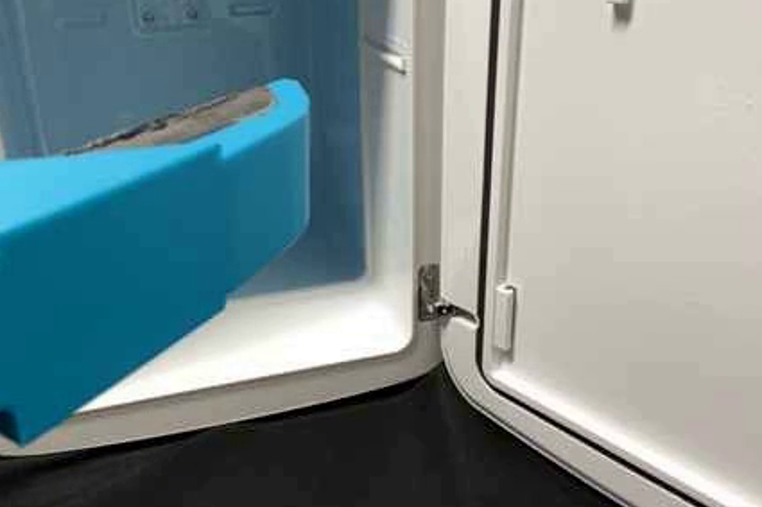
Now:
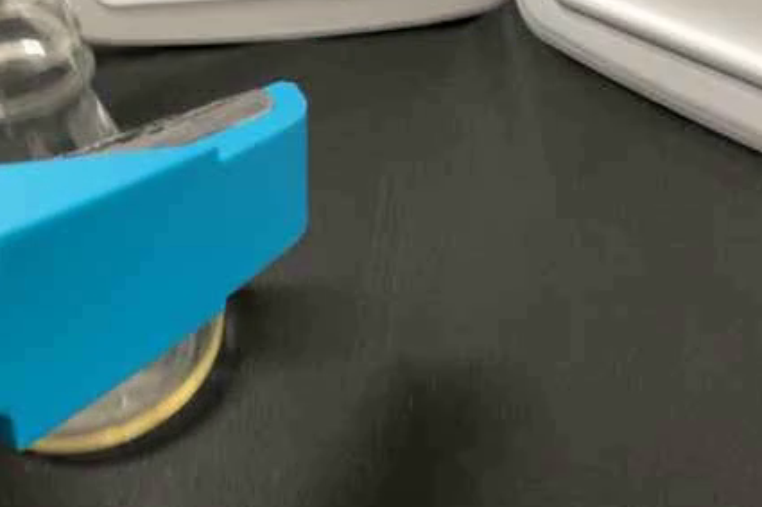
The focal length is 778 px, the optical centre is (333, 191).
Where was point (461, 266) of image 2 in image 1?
out of view
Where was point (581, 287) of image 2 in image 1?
out of view
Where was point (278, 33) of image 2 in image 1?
[218, 421]
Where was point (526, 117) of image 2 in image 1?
out of view
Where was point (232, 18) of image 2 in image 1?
[170, 414]
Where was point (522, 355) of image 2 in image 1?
out of view
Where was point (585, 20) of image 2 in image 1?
[518, 407]
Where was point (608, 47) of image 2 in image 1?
[544, 436]
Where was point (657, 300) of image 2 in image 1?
out of view
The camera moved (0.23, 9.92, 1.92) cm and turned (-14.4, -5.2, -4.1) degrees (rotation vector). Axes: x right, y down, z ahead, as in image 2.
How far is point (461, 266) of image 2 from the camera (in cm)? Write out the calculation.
In image 1: out of view, so can't triangulate
Depth ≈ 28.3 cm
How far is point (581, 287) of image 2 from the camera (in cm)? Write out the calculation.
In image 1: out of view, so can't triangulate
Depth ≈ 27.2 cm
